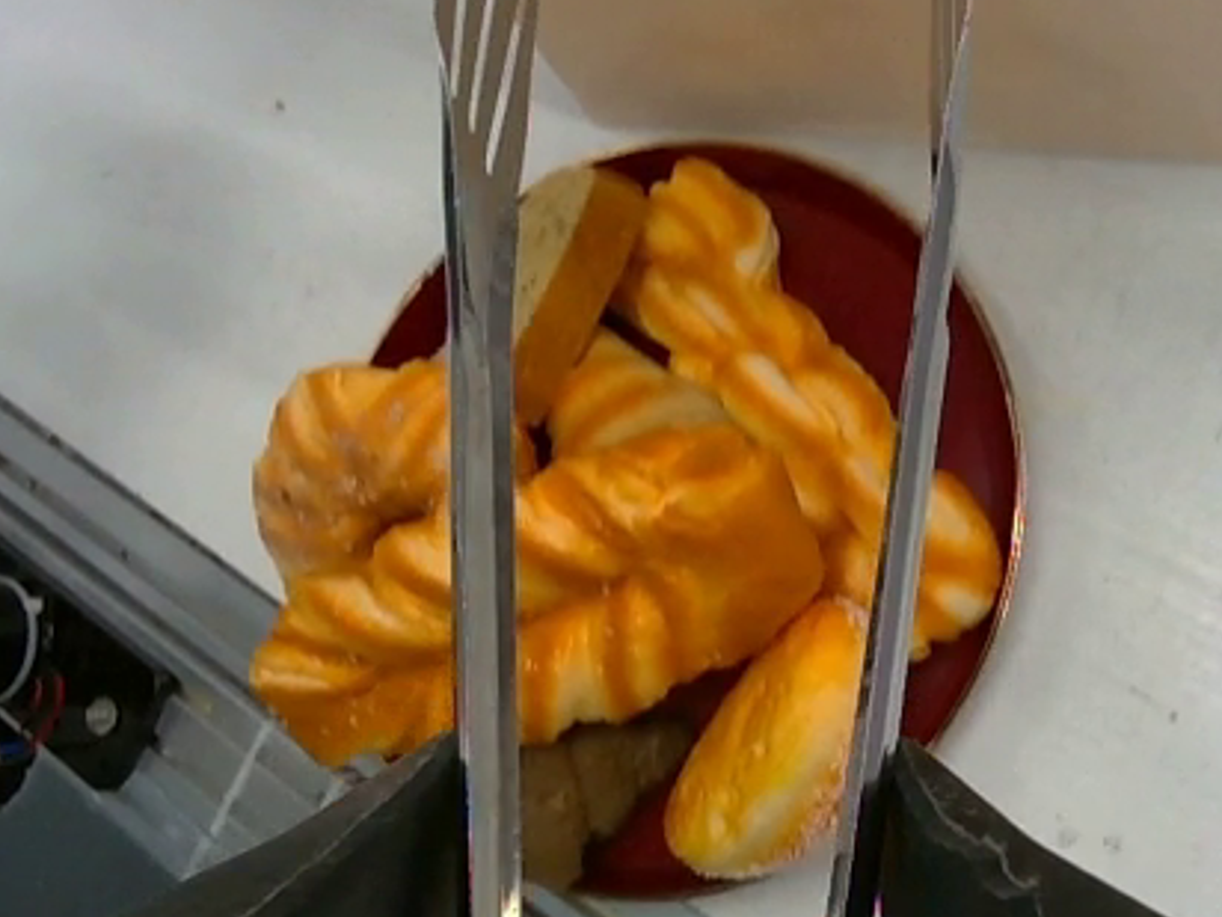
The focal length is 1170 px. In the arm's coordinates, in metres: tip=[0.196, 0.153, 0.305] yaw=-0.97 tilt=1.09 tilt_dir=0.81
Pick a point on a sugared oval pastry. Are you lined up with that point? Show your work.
Sugared oval pastry: at (760, 781)
Spot straight below the gripper: (1010, 798)
Offset right in the picture ≈ -0.072 m
Offset up in the picture ≈ 0.005 m
Picture right, in the arm's axes = (cos(yaw), sin(yaw)) = (cos(-0.97), sin(-0.97)) = (0.565, -0.825)
Picture up, in the arm's axes = (-sin(yaw), cos(yaw)) = (0.825, 0.565)
Move = offset right * picture right + offset up * picture up = -0.072 * (0.565, -0.825) + 0.005 * (0.825, 0.565) = (-0.037, 0.062) m
Goal = tip + move = (0.196, 0.153) + (-0.037, 0.062) = (0.159, 0.215) m
Length of the move = sqrt((-0.037)^2 + 0.062^2) = 0.072 m
Lined up (within 0.02 m)? 0.072 >= 0.02, so no
